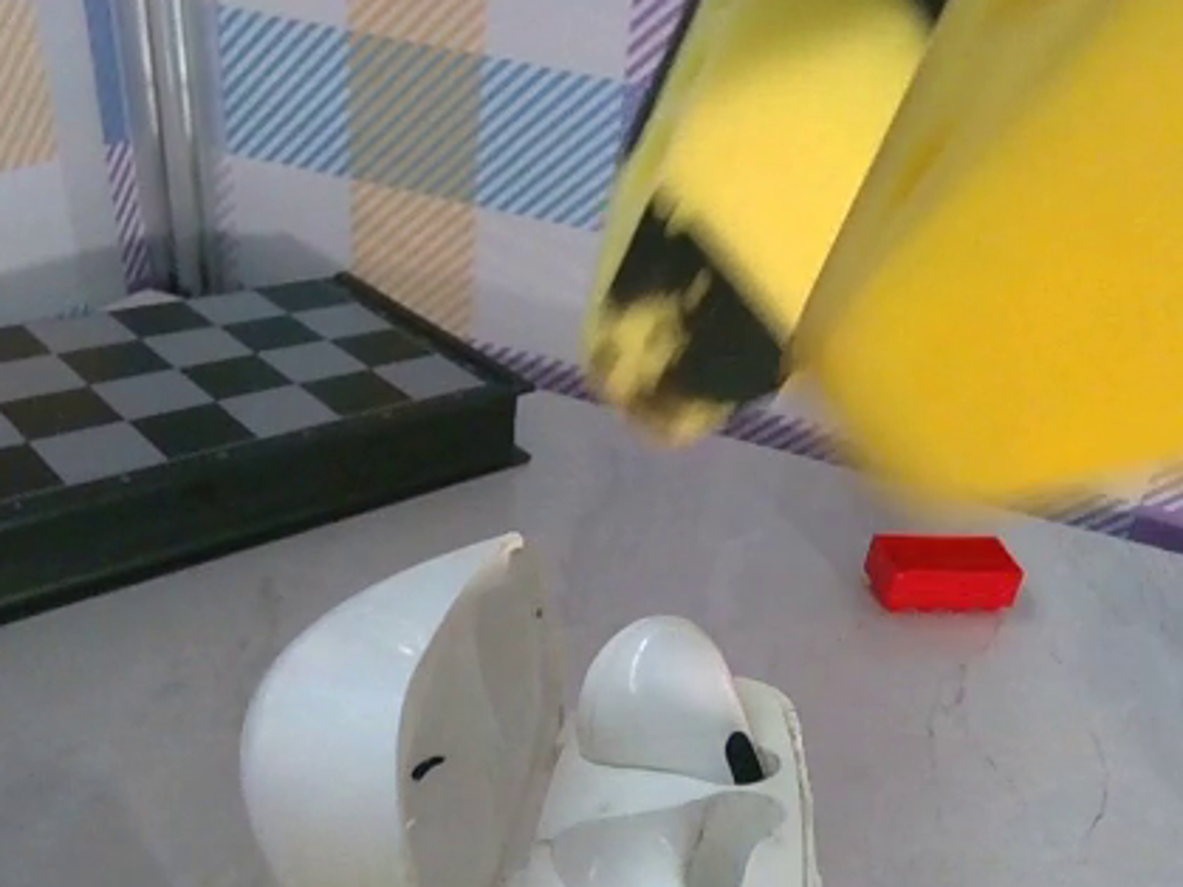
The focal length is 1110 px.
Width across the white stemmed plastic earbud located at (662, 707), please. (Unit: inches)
0.5 in
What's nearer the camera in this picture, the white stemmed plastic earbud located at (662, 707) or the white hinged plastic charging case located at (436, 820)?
the white hinged plastic charging case
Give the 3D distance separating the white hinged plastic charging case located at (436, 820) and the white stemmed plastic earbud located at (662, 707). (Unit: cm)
2.5 cm
